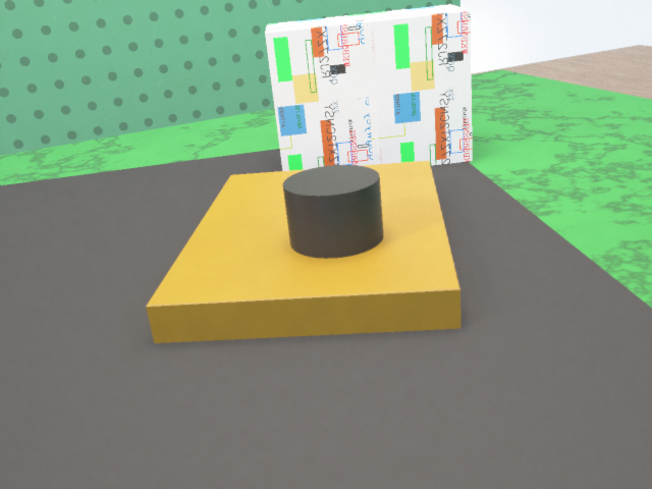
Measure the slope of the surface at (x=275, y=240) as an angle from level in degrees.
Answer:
Roughly 0 degrees
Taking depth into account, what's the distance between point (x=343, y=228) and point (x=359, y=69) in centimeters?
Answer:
Roughly 19.2 cm
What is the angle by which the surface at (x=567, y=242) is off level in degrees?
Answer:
Roughly 3 degrees
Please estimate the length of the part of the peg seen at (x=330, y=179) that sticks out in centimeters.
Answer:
Roughly 3.1 cm
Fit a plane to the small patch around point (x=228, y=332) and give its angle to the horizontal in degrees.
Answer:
Roughly 90 degrees
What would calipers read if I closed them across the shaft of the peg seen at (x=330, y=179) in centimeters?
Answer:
Roughly 4.7 cm
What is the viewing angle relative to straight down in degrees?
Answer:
Roughly 67 degrees
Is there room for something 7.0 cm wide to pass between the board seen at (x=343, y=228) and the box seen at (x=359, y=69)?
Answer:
No
